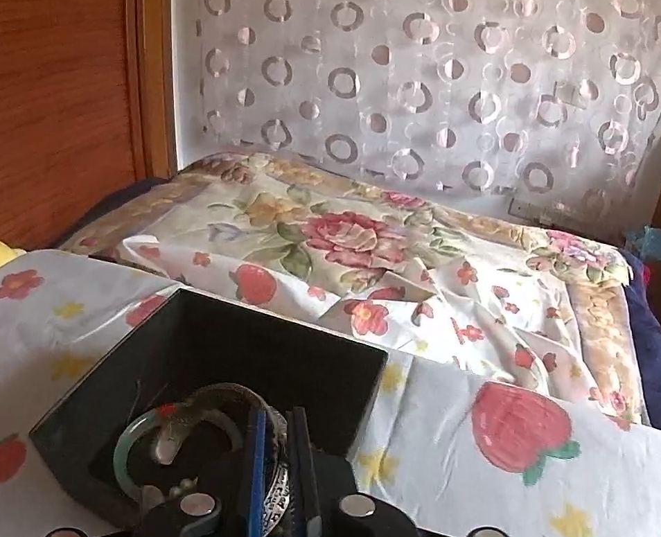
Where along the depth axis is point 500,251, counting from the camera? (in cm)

106.3 cm

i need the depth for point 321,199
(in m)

1.202 m

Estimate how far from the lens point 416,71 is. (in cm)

172.8 cm

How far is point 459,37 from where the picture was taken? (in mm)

1597 mm

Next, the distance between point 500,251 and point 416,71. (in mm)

1057 mm

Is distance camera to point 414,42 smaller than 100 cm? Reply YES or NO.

NO

